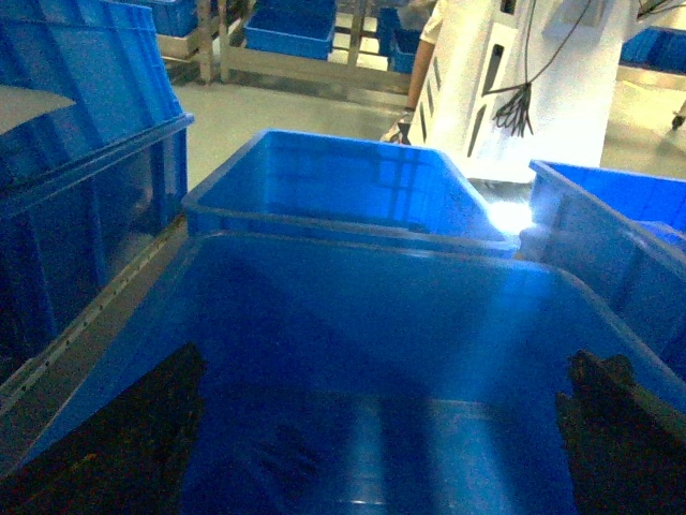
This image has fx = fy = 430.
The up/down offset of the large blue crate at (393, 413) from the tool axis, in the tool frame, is 26.6 cm down.
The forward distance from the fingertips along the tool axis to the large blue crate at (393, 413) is 21.4 cm.
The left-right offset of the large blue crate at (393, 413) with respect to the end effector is 3.2 cm to the right.
